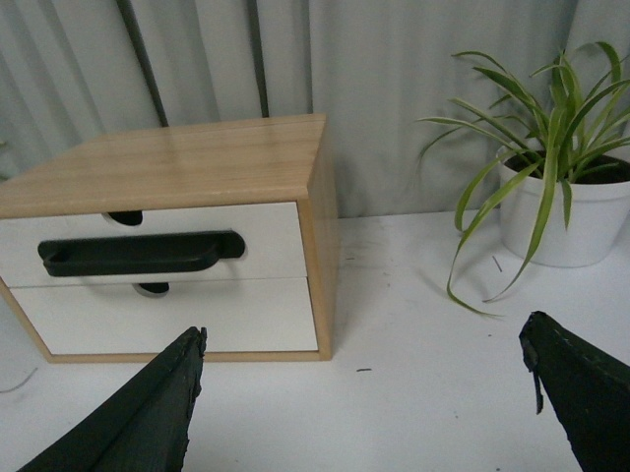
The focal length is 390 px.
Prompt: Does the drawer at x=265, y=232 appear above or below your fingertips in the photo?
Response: above

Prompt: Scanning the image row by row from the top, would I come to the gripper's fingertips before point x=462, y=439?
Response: yes

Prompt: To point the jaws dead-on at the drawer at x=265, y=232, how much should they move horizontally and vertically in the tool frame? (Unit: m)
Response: left: 0.053 m, then down: 0.097 m

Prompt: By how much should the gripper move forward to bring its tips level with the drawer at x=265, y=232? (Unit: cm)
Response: 22.7 cm

